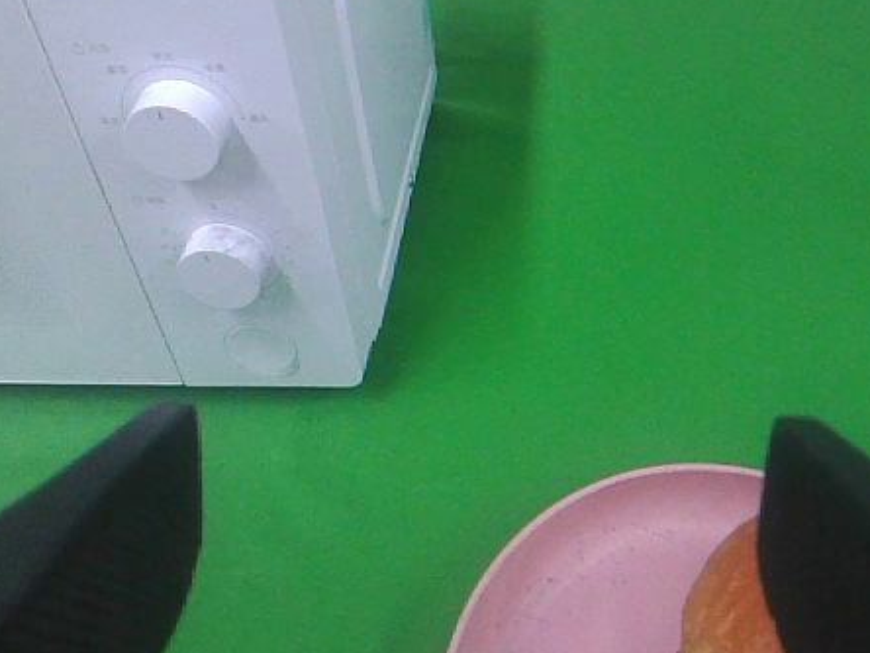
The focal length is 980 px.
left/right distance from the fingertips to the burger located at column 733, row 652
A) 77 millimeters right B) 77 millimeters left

A

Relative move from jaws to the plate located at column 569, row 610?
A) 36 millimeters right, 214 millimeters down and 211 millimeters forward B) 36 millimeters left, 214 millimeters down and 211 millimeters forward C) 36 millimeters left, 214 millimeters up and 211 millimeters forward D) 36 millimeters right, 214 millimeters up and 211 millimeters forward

A

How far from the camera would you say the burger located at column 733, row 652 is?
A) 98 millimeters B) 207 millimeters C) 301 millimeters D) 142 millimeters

C

